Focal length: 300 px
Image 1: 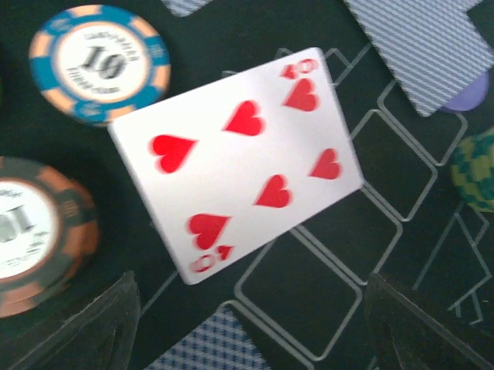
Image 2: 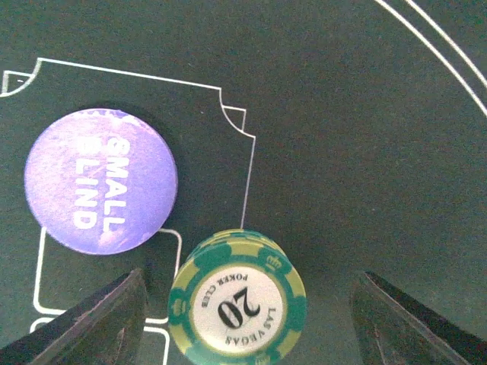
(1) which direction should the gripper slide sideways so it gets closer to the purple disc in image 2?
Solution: Left.
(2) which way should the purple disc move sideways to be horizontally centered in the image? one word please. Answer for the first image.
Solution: Left.
